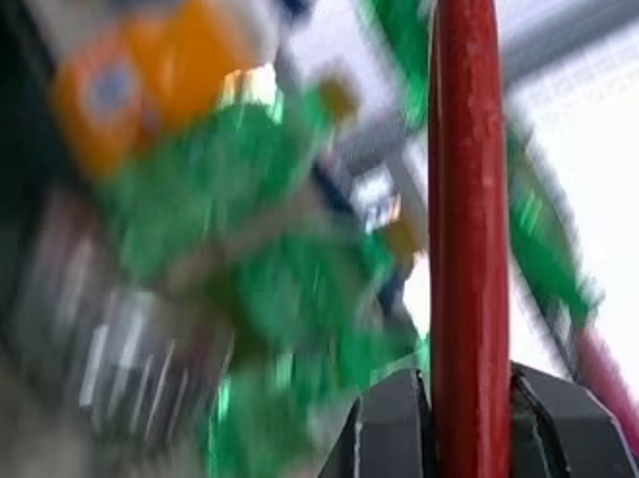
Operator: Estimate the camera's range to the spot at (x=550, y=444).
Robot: About 71 millimetres.
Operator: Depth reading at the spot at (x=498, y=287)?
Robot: About 70 millimetres.
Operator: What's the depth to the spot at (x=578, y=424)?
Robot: About 72 millimetres.
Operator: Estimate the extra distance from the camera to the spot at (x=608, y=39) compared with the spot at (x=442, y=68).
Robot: About 711 millimetres.
